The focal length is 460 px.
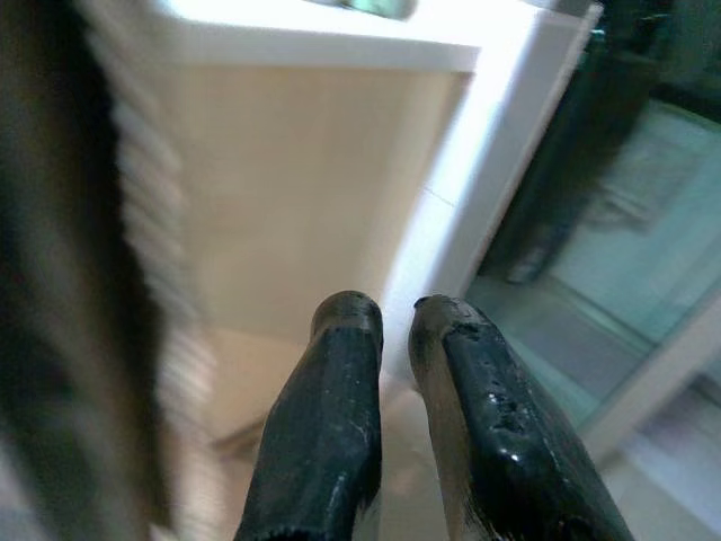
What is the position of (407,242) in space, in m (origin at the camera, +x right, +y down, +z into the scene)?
(0.080, -0.038, 0.789)

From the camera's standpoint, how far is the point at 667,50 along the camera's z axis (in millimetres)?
1032

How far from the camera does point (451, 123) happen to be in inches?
26.31

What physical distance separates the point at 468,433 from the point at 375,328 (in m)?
0.030

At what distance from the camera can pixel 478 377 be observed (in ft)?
0.214

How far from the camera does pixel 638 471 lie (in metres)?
0.858

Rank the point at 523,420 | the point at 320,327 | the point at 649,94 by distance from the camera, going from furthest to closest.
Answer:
the point at 649,94
the point at 320,327
the point at 523,420

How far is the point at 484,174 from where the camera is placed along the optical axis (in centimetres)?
75.7

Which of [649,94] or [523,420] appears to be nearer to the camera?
[523,420]

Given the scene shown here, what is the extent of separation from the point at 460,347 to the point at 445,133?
2.127 feet

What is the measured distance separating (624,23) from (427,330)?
3.451 ft

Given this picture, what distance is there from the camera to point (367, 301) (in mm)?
92

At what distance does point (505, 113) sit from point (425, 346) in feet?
2.299

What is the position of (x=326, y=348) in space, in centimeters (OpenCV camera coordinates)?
(-0.6, 1.3, 7.2)

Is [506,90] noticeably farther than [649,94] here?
No

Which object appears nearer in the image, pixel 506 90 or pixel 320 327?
pixel 320 327

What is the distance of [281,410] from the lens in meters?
0.064

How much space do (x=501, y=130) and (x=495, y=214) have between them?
0.516ft

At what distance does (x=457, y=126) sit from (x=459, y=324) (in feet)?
2.132

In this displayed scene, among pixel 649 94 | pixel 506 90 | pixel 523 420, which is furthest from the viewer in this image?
pixel 649 94

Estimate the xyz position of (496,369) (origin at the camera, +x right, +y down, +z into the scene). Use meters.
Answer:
(0.020, 0.015, 0.066)

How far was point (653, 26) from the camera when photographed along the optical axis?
911 millimetres

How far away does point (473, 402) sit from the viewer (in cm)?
6.3
